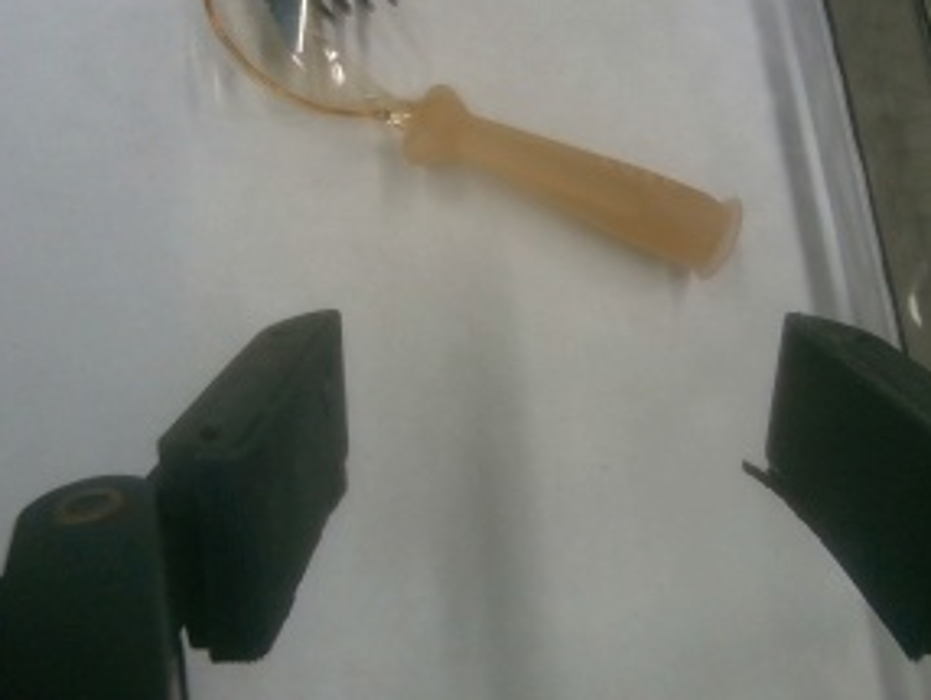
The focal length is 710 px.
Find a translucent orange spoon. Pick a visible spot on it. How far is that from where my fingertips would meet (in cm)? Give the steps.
Where the fingertips would meet: pixel (549, 351), depth ~ 11.2 cm
Translucent orange spoon: pixel (655, 213), depth ~ 16.8 cm
Forward = object depth - fingertip depth = 16.8 - 11.2 = 5.6 cm
Right of the fingertips ~ 3.0 cm
Down from the fingertips ~ -2.9 cm
Distance = sqrt(forward**2 + right**2 + down**2) = sqrt(5.6**2 + 3.0**2 + (-2.9)**2) = 7.0 cm
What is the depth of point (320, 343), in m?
0.088
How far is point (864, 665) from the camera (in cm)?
16.9
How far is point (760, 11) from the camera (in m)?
0.202
